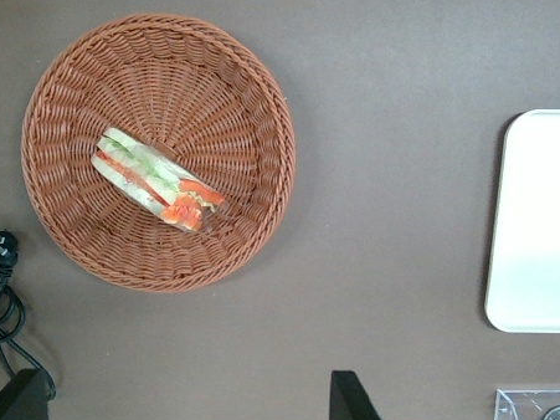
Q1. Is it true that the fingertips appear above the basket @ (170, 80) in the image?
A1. no

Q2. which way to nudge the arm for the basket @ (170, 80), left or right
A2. left

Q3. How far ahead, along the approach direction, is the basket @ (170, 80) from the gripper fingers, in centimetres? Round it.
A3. 40

